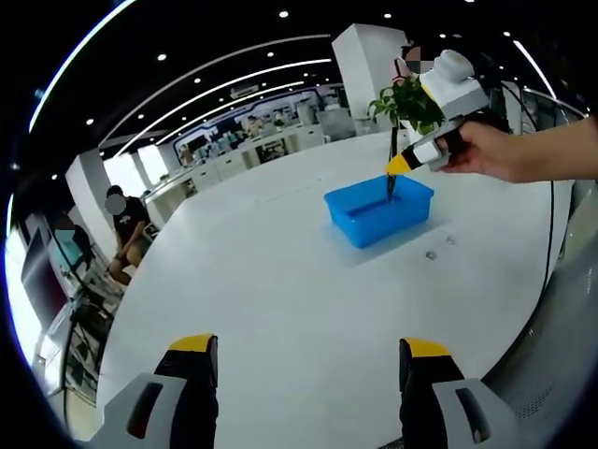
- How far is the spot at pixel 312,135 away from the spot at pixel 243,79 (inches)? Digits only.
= 107.1
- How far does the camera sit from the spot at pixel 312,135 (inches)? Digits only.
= 91.5
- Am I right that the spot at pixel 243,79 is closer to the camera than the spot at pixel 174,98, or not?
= No.
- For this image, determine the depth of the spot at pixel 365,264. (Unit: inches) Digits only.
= 10.8
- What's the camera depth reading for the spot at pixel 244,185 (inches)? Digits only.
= 29.9
